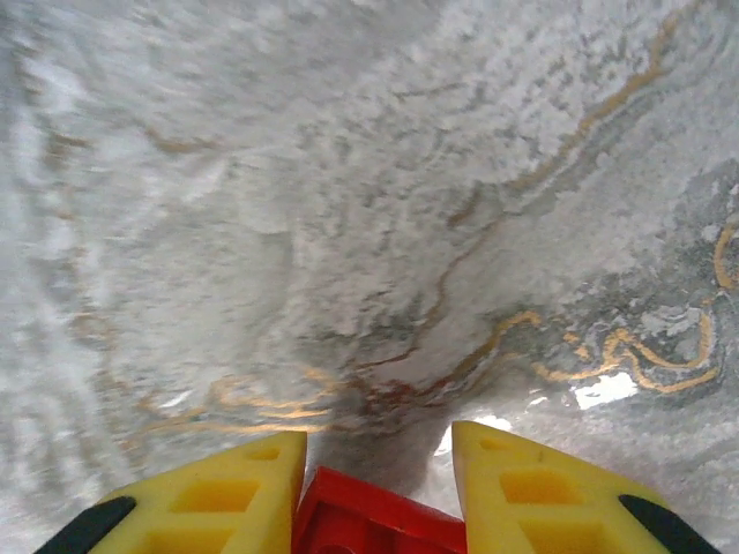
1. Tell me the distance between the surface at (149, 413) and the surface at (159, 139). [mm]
72 millimeters.
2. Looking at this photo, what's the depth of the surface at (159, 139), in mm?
101 millimeters.
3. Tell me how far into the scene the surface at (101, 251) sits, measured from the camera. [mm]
110 millimeters.
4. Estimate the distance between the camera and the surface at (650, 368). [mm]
99 millimeters.
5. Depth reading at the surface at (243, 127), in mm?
97 millimeters.
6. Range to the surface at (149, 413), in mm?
121 millimeters.
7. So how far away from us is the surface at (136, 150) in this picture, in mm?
102 millimeters.
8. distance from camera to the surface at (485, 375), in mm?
104 millimeters.
